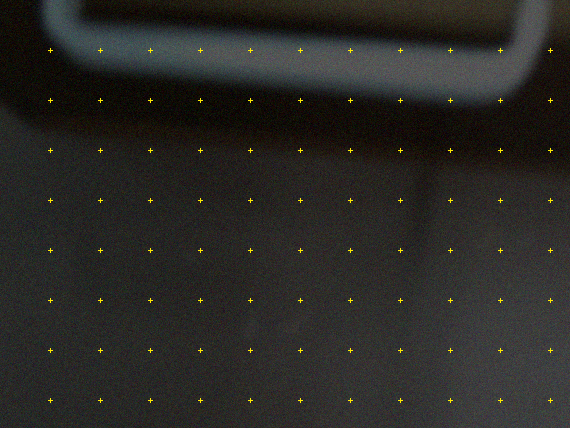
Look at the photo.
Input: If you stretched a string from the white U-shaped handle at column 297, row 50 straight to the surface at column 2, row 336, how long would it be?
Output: Approximately 23.6 centimetres
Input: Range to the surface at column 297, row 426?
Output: Approximately 37.0 centimetres
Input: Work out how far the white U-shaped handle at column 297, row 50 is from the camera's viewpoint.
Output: Approximately 25.8 centimetres
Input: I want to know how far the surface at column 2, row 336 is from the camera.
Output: Approximately 41.1 centimetres
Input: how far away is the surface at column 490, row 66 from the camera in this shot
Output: Approximately 24.3 centimetres
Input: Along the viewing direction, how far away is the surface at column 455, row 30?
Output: Approximately 26.2 centimetres
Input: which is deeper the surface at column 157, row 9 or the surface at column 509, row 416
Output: The surface at column 509, row 416
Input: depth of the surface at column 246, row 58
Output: Approximately 26.2 centimetres
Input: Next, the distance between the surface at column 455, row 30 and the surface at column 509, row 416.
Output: Approximately 18.5 centimetres
